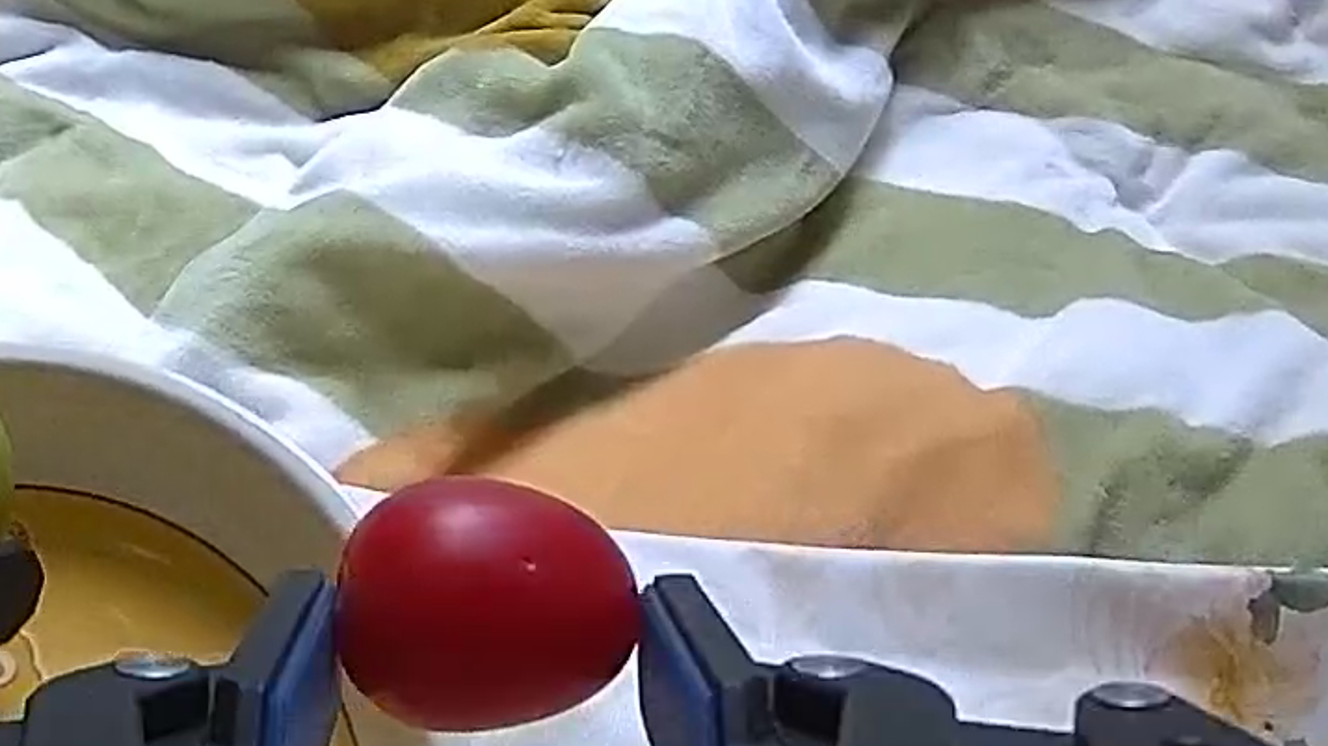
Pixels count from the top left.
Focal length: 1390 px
Query: Determine whether the red fruit is narrower than 0.054 metres.
Result: yes
Query: Work out how far the red fruit is from the camera's viewpoint. [metres] Number only.
Result: 0.132
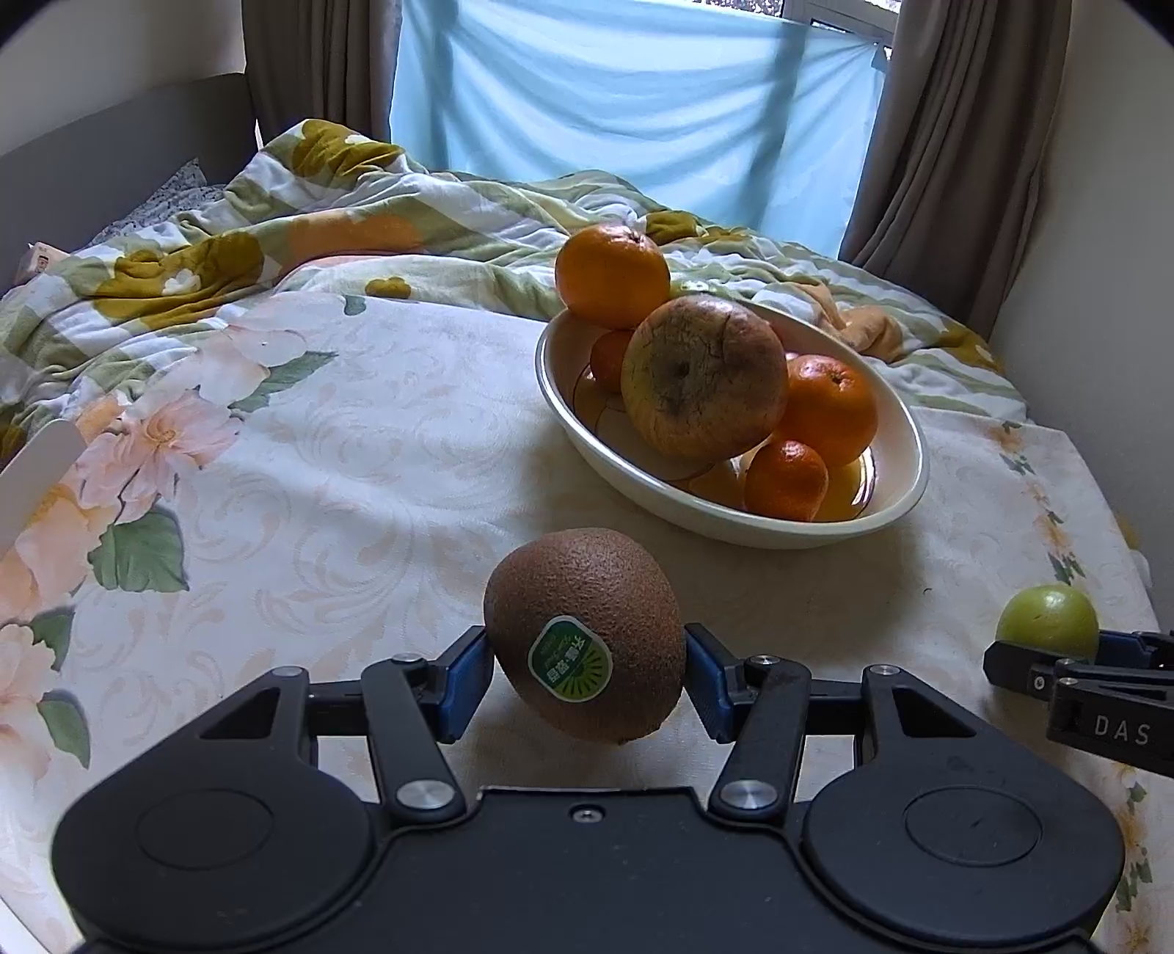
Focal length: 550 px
Query: Determine whether the kiwi is narrower than 0.07 metres.
Result: yes
Query: Work out how far the bowl is from the camera's viewpoint. [metres] Number only.
Result: 0.183
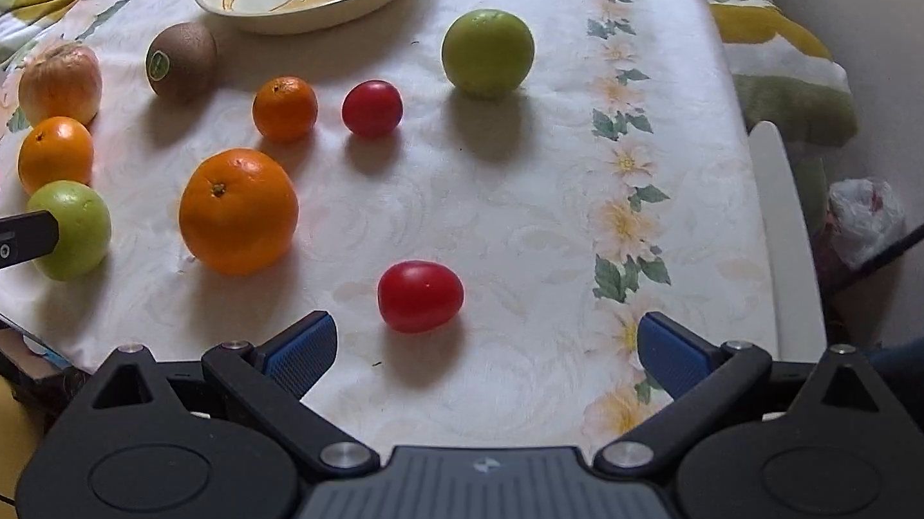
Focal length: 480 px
Query: Work out how far the red tomato is from the camera's viewpoint. [metres] Number only.
Result: 0.183
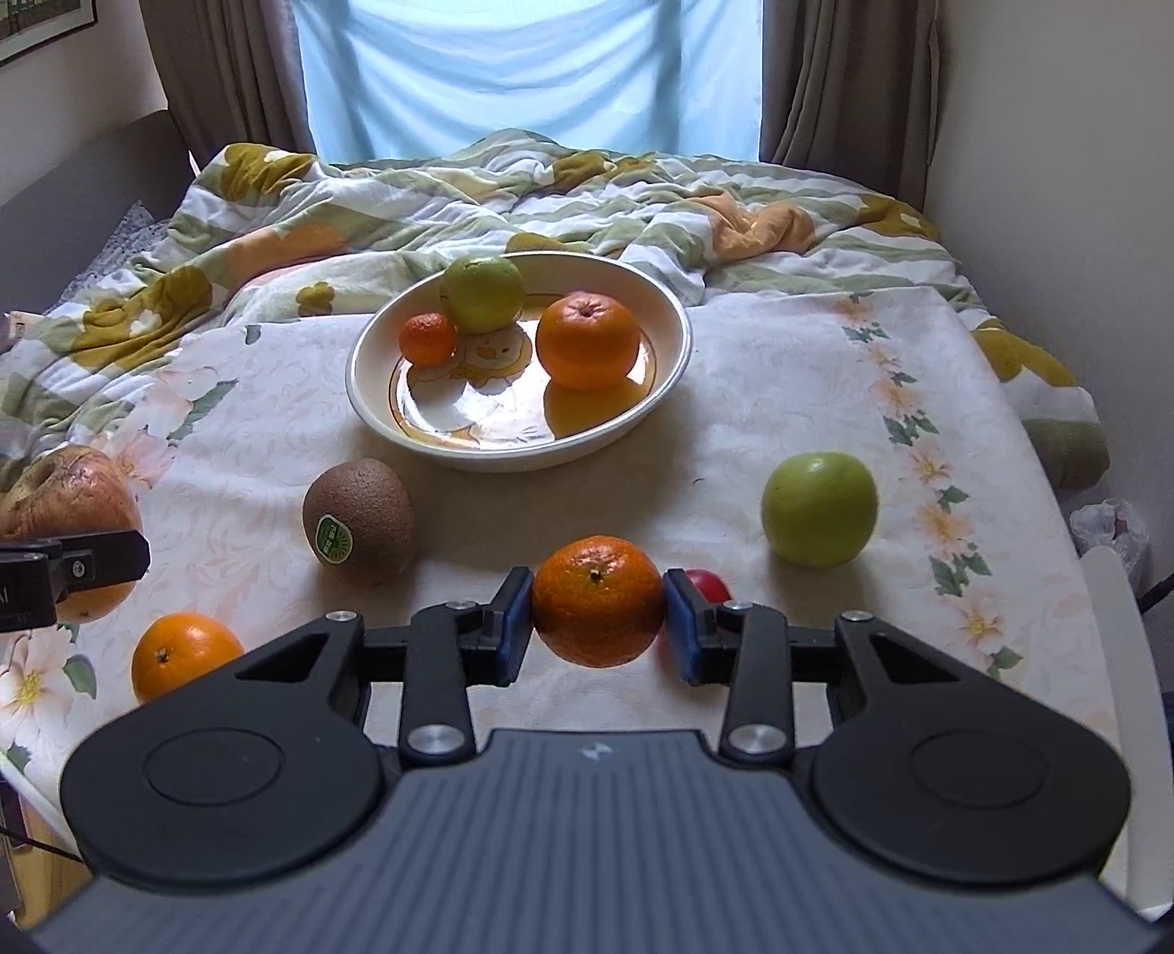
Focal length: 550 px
Query: Work out how far the floral tablecloth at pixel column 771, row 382 is from the camera's viewpoint. [metres] Number only.
Result: 0.315
